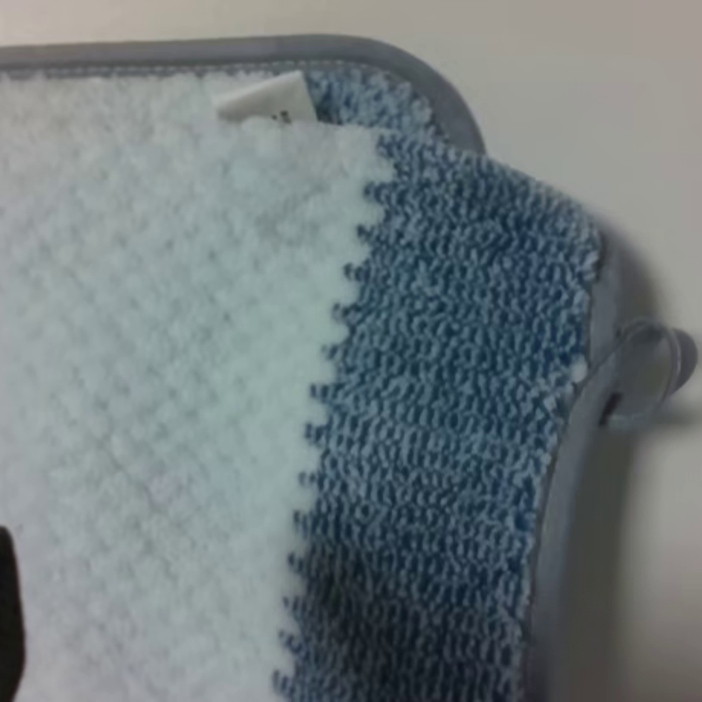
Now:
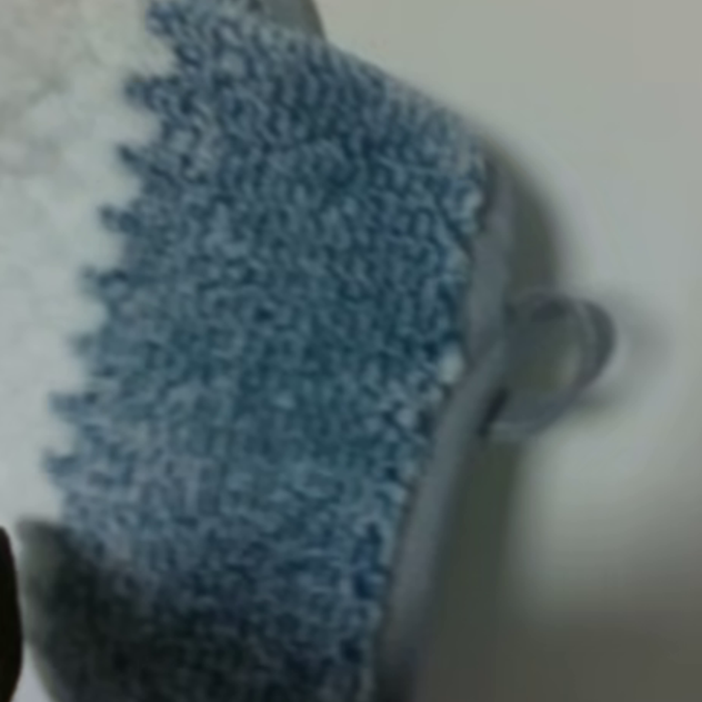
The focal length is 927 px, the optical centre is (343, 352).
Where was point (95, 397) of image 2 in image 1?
[340, 386]
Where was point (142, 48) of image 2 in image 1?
[374, 165]
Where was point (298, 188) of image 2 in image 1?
[472, 251]
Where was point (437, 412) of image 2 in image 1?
[569, 402]
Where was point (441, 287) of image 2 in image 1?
[570, 316]
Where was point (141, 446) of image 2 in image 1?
[371, 417]
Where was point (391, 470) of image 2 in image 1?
[539, 440]
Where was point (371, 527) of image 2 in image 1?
[526, 480]
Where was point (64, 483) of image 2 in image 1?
[321, 443]
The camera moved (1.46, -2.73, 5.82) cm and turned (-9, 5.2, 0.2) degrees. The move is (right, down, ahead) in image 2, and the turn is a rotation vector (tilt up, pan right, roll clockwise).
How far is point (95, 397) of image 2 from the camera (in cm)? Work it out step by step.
In image 1: (340, 386)
Lens distortion: small
Without the rotation = (340, 386) rotated by (9, -5.2, -0.2) degrees = (255, 240)
Disparity in x = 255 - 95 = 160 px
Pixels from centre = 255 - 343 = -88 px
Depth = (focal length × move right - pixels from centre × move ahead) / disparity = (927 × 1.46 - (-88) × 5.82) / 160 = (1353.42 - (-512.16)) / 160 = 1865.58 / 160 = 11.7 cm
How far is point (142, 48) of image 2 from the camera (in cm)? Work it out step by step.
In image 1: (374, 165)
Lens distortion: small
Without the rotation = (374, 165) rotated by (9, -5.2, -0.2) degrees = (288, 7)
Disparity in x = 288 - 142 = 146 px
Pixels from centre = 288 - 343 = -55 px
Depth = (focal length × move right - pixels from centre × move ahead) / disparity = (927 × 1.46 - (-55) × 5.82) / 146 = (1353.42 - (-320.1)) / 146 = 1673.52 / 146 = 11.5 cm
